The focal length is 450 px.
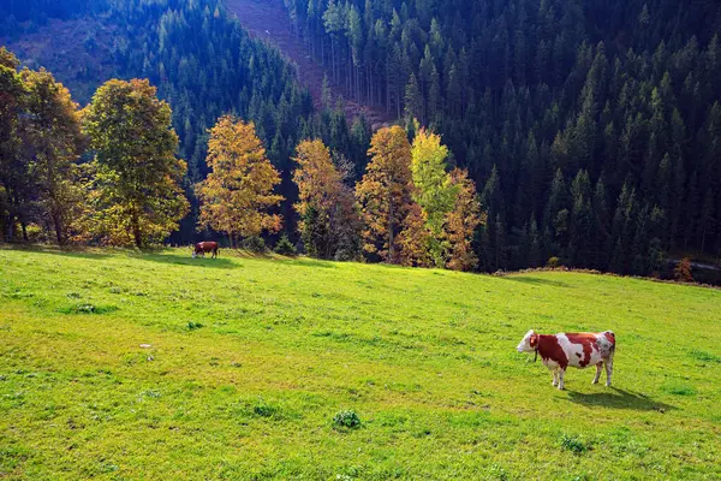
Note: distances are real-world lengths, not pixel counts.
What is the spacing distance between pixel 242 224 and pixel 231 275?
22.5 metres

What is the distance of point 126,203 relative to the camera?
149 ft

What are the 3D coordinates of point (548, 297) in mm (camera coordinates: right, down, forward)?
(16086, 4882, 38781)

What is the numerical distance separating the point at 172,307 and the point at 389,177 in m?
39.6

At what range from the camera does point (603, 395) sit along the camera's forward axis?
18141 millimetres

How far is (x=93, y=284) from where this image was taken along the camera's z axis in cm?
2405

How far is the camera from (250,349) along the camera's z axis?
18.5 meters

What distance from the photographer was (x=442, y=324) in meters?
26.4

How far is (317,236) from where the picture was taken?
219 ft

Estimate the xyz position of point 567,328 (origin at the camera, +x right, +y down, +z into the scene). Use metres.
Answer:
(12.76, 5.44, 27.91)

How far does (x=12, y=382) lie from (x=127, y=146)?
36256mm

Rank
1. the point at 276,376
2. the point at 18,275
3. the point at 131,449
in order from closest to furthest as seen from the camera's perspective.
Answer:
the point at 131,449 < the point at 276,376 < the point at 18,275

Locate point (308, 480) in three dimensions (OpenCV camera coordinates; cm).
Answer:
(-123, 566, 1070)

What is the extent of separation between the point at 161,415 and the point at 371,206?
1876 inches

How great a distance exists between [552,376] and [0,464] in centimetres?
1900

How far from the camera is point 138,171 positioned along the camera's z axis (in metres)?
44.9

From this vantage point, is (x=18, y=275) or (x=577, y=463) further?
(x=18, y=275)

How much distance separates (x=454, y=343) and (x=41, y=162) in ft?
138

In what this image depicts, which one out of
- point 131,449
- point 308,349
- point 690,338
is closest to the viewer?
point 131,449

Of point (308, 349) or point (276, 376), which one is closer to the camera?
point (276, 376)

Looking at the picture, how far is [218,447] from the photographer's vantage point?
37.5ft

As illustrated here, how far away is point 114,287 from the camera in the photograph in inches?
942
